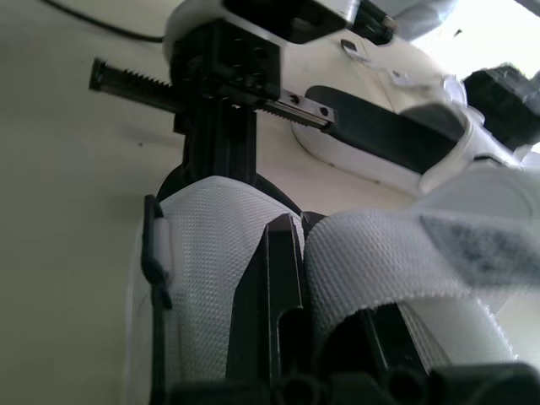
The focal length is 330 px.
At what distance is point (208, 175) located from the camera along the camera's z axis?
0.13 meters

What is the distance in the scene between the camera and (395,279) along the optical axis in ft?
0.20

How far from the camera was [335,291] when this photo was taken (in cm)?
6.3

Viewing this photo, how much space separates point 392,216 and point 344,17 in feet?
0.33

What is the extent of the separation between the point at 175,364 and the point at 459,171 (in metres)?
0.28

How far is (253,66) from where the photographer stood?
14.1 centimetres

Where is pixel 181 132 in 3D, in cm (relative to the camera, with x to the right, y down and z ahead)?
(-4.3, -3.4, 16.0)

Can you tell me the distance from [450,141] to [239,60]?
24.5 centimetres

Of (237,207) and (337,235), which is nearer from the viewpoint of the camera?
(337,235)

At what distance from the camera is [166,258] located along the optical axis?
0.298 feet

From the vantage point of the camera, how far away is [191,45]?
141 millimetres

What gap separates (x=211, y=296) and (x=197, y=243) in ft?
0.06

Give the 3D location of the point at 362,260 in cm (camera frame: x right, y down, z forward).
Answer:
(1.8, 1.1, 6.4)

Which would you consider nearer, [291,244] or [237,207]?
[291,244]

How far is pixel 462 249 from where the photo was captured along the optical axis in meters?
0.07

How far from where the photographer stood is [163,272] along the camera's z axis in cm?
8.7

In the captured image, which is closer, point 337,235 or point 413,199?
point 337,235

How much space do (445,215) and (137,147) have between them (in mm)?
169

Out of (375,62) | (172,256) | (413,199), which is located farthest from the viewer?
(375,62)

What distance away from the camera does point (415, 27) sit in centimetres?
78.5

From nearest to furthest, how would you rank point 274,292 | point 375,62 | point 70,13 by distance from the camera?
point 274,292 < point 70,13 < point 375,62

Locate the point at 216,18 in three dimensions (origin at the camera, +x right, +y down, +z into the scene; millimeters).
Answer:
(-23, -76, 135)
